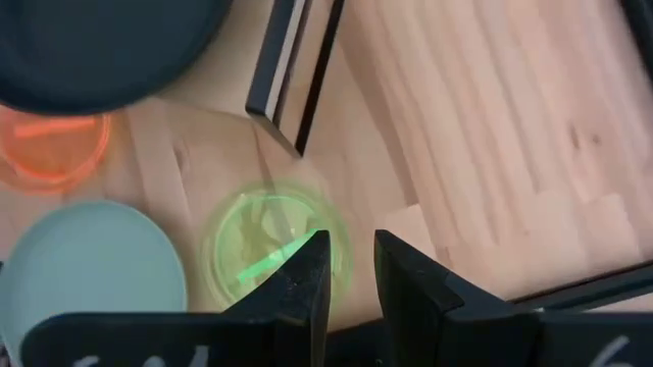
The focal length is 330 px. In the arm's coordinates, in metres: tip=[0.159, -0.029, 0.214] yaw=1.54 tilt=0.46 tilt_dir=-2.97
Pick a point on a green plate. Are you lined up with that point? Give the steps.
Green plate: at (271, 245)
Going straight down, the gripper lands at: (356, 223)
Gap right in the picture ~ -0.087 m
Gap up in the picture ~ -0.023 m
Picture right, in the arm's axes = (cos(yaw), sin(yaw)) = (cos(1.54), sin(1.54)) = (0.031, 1.000)
Picture up, in the arm's axes = (-sin(yaw), cos(yaw)) = (-1.000, 0.031)
Move = gap right * picture right + gap up * picture up = -0.087 * (0.031, 1.000) + (-0.023) * (-1.000, 0.031) = (0.020, -0.088) m
Target = tip + move = (0.159, -0.029) + (0.020, -0.088) = (0.179, -0.117) m
Length of the move = sqrt(0.020**2 + (-0.088)**2) = 0.090 m
Lined up (within 0.02 m)? 0.090 >= 0.02, so no
